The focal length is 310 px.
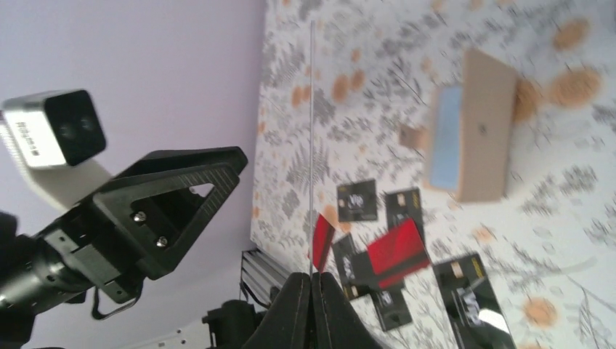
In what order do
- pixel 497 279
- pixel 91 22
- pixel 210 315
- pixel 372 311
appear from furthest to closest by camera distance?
pixel 91 22 > pixel 210 315 > pixel 372 311 > pixel 497 279

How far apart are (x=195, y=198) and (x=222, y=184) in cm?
5.2

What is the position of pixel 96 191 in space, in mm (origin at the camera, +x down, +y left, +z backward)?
(9, 127, -184)

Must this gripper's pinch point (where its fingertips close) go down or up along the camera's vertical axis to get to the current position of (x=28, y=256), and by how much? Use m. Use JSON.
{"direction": "down", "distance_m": 0.021}

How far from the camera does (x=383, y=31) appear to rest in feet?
1.284

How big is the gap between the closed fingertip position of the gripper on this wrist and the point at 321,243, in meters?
0.409

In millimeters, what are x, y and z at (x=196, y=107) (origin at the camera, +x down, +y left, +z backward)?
(-166, 268, -738)

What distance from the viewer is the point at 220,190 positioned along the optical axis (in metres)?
0.200

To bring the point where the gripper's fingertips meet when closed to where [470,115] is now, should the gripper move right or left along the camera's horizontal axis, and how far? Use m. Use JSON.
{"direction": "right", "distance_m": 0.105}

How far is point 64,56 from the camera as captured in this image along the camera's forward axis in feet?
1.994

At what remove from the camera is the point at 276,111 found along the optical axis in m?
0.678

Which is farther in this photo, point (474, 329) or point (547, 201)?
point (474, 329)

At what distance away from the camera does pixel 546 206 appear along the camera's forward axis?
0.229 meters

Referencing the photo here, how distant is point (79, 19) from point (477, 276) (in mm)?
805

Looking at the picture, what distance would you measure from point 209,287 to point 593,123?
795 millimetres

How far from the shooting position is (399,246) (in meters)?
0.353

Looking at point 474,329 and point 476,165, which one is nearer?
point 476,165

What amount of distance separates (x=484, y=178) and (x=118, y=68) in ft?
2.367

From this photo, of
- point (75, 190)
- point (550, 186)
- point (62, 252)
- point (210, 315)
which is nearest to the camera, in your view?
point (62, 252)

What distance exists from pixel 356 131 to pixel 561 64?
0.239 meters

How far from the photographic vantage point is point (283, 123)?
0.645 metres

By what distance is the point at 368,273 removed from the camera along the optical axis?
0.395 m

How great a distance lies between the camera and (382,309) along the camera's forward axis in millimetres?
373

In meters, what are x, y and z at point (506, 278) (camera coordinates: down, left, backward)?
(0.083, -0.161, -0.252)

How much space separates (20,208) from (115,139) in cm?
20.5

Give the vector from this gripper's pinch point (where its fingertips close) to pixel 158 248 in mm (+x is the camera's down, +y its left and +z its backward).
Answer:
(12, 99, -104)

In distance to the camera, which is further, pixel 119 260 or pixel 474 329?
pixel 474 329
